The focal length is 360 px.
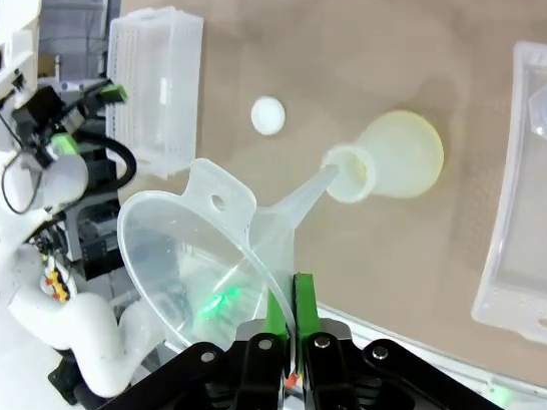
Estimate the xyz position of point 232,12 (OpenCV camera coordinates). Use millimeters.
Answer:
(-65, -304, 517)

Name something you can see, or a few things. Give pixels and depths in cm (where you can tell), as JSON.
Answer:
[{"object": "flask", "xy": [398, 156], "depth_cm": 31.3}, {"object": "funnel", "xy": [208, 242]}]

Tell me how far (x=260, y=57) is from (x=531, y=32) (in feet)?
1.214

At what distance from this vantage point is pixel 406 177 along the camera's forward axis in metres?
0.338

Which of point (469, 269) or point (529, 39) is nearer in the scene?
point (529, 39)

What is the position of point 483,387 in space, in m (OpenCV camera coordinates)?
(0.385, 0.338, 0.531)

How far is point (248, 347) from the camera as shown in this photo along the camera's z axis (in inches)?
4.02

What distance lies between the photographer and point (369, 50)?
0.411m

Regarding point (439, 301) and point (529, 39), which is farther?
point (439, 301)

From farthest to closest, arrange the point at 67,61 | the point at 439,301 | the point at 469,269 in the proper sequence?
the point at 67,61 → the point at 439,301 → the point at 469,269

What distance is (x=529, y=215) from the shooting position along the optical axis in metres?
0.339

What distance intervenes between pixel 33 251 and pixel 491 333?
0.966m

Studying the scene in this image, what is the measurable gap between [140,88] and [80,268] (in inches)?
74.90

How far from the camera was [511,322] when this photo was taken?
1.031 ft

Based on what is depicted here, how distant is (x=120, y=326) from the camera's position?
73.2 centimetres

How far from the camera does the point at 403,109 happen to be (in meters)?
0.405

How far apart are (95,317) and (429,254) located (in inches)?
23.57

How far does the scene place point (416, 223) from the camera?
16.88 inches
